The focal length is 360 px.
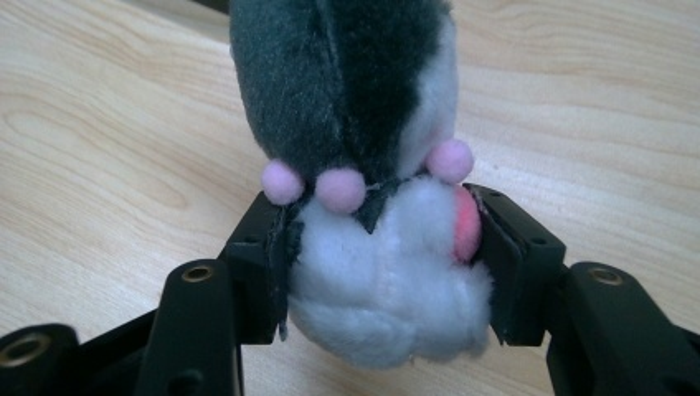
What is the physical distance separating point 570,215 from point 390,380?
10.6 cm

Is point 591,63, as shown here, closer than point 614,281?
No

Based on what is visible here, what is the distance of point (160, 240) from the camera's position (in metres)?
0.160

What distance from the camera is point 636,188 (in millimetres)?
160

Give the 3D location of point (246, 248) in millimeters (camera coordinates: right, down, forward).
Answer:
(-20, 10, 71)

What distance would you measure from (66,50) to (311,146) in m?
0.186

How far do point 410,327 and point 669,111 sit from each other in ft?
0.585

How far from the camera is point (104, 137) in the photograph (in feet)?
0.560

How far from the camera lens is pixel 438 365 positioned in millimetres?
147

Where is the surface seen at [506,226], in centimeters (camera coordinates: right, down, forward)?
(3.5, 0.7, 8.1)

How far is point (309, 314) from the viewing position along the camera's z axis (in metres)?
0.080

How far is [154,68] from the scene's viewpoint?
0.177 meters

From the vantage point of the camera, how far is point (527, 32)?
17.6cm

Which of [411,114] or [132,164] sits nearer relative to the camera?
[411,114]

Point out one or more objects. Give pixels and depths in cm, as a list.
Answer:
- plush toy [364,165]: 7.4 cm

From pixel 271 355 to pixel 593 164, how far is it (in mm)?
166

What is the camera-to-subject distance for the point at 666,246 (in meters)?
0.155
